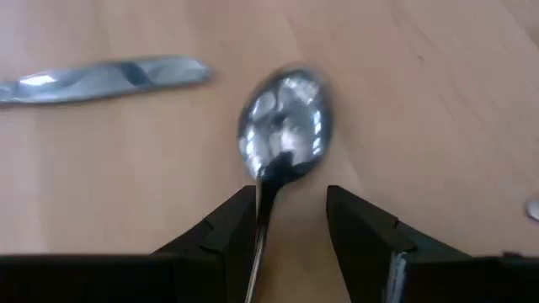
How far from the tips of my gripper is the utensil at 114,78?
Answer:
I'd put it at 0.109 metres.
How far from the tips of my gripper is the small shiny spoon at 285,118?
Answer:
I'd put it at 0.033 metres.
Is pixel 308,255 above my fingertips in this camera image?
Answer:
No.
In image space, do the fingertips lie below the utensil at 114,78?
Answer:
Yes.
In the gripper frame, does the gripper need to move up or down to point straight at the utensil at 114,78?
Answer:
Go up.
